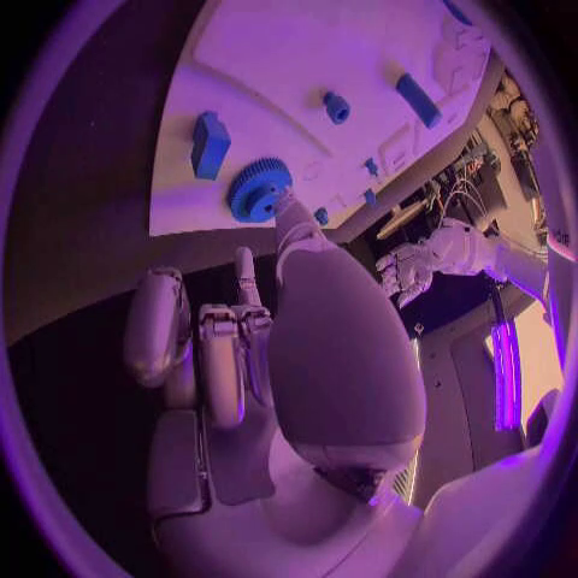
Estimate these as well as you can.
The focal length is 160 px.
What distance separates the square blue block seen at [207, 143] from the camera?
Approx. 5.9 cm
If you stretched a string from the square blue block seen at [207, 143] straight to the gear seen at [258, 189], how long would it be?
Approx. 6.2 cm
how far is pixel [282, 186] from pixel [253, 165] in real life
Approx. 2.9 cm
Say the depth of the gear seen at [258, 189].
Approx. 11.9 cm
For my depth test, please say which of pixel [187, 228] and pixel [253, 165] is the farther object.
Pixel [187, 228]
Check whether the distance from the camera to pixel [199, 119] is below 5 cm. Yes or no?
No
